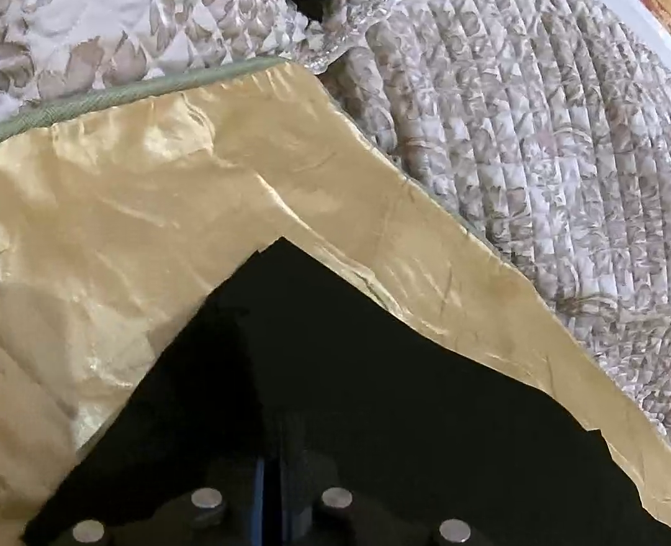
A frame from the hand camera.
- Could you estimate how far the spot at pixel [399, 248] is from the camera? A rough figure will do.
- That's 29 centimetres.
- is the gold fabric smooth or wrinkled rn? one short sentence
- The gold fabric is wrinkled.
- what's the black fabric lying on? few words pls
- the shiny gold fabric
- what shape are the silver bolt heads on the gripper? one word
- Round
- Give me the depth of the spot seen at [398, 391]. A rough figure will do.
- That's 17 centimetres.
